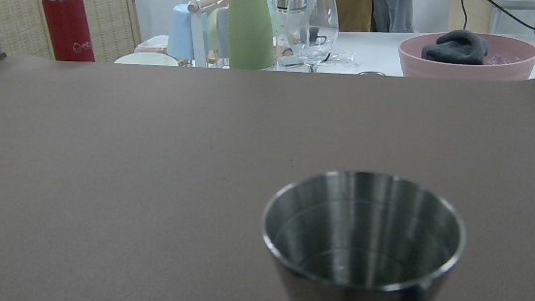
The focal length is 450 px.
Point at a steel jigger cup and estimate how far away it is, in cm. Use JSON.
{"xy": [362, 250], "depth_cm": 13.3}
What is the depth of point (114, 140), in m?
0.44
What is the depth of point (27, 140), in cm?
44.8
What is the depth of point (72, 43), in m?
0.75
